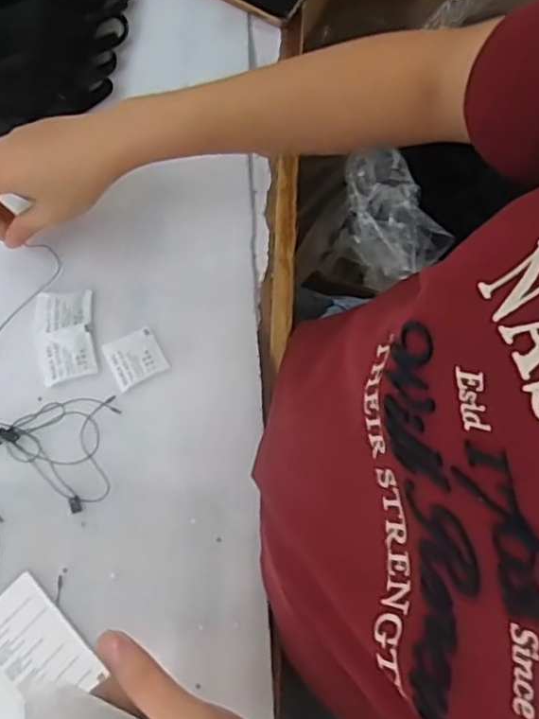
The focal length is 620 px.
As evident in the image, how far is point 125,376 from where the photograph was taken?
453mm

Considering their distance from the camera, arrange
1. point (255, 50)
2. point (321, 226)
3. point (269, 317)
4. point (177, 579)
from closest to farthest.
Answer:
point (177, 579) → point (269, 317) → point (255, 50) → point (321, 226)

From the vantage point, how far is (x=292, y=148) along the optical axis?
1.343 ft

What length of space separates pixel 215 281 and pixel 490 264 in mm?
282

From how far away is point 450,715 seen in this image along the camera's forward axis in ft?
0.796

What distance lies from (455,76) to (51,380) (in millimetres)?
334

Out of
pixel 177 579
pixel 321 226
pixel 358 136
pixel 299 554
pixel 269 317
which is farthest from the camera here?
pixel 321 226

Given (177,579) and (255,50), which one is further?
(255,50)

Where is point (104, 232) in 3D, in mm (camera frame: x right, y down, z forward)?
(-132, -102, 477)

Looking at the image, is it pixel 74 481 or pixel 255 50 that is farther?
pixel 255 50

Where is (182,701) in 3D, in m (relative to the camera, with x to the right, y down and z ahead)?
(-0.041, 0.150, 0.298)

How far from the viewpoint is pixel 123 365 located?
45.5 cm

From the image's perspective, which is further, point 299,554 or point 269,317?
point 269,317

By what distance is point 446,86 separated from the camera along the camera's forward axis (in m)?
0.365

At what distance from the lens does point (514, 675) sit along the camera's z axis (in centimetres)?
22.7

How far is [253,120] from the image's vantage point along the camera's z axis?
0.391 m

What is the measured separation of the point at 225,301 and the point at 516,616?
311 mm

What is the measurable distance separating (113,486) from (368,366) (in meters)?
0.220

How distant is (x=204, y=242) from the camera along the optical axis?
19.50 inches

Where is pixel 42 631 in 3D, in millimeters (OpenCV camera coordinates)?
(-149, 174, 414)

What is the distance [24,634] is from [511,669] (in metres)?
0.308

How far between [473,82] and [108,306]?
29.1 centimetres

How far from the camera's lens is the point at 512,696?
226mm
